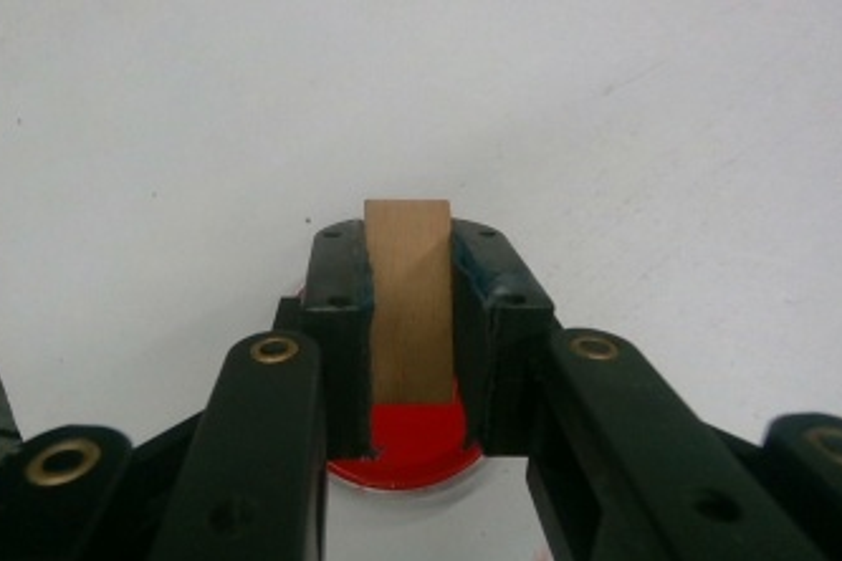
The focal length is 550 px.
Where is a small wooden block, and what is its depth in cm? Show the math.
Position in the image: (408, 223)
Edge pixels: (406, 201), (414, 404)
Apparent span = √((414 - 406)² + (404 - 201)²) = 203 px
Physical span ≈ 3.8 cm
Distance = focal length · physical span / apparent span = 550 · 3.8 / 203 = 10.3 cm
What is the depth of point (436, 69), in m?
0.21
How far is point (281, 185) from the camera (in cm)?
20.4
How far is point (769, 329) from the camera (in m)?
0.18
